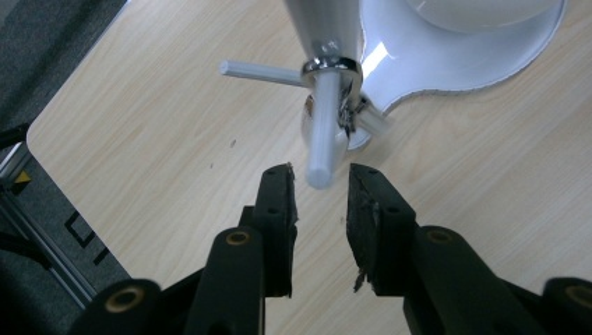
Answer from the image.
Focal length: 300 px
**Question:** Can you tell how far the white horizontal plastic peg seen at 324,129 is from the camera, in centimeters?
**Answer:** 8.8 cm.

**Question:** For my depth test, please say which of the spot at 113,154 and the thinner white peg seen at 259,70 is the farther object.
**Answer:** The spot at 113,154.

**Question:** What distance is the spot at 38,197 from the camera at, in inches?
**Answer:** 43.3 in.

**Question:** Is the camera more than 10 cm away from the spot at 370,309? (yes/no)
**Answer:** Yes.

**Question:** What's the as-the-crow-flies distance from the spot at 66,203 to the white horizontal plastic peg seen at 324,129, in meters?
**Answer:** 1.291 m.

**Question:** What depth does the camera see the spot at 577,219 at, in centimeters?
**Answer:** 25.6 cm.

